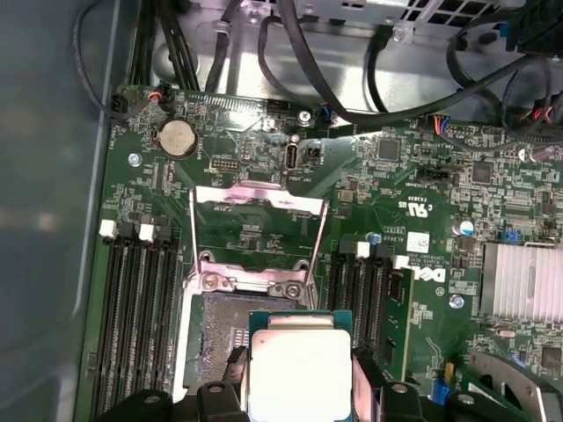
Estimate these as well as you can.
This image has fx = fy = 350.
Pixel column 247, row 367 lies at roughly 14.0 centimetres from the camera.
The board at pixel column 423, row 175 sits 20.3 centimetres from the camera.
Going straight from pixel column 21, row 394 to the board at pixel column 423, row 175 covers 22.7 centimetres.
Looking through the camera, pixel column 21, row 394 is about 15.0 centimetres away.
From the viewpoint of this photo, pixel column 500, row 383 is 15.8 centimetres away.
The distance separating pixel column 413, row 158 and pixel column 247, row 367 is roughly 15.0 centimetres.
In terms of distance to the camera, between pixel column 413, row 158 and pixel column 39, row 407 the larger belongs to pixel column 413, row 158.
